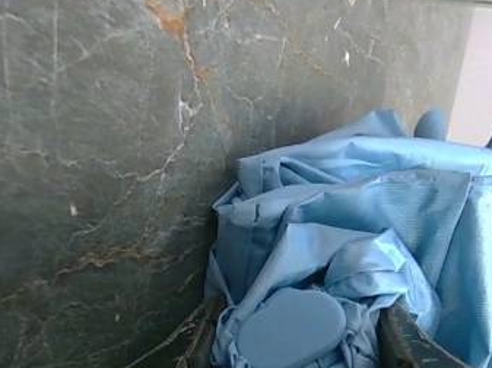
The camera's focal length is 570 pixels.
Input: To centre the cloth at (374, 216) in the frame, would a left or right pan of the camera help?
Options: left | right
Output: right
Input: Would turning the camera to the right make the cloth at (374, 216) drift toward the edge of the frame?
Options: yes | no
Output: no
